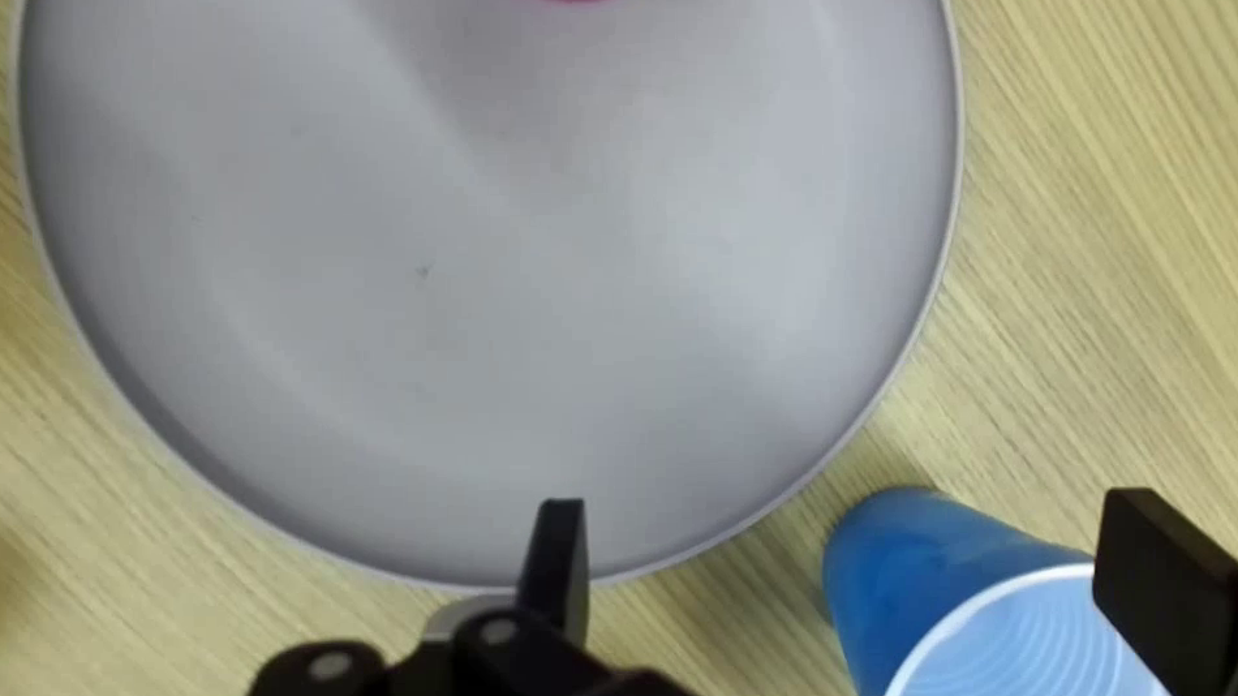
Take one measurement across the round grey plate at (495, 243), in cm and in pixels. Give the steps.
True size ≈ 25.7 cm
Edges: (56, 276), (936, 276)
Size in the image = 936 − 56 = 880 px
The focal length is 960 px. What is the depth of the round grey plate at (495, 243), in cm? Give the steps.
Depth = focal length × true size ÷ size in the image = 960 × 25.7 ÷ 880 = 28.0 cm
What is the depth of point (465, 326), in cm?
29.3
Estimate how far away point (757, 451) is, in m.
0.308
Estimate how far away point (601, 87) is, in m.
0.281
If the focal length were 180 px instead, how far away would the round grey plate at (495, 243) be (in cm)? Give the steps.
Depth = focal length × true size ÷ size in the image = 180 × 25.7 ÷ 880 = 5.3 cm
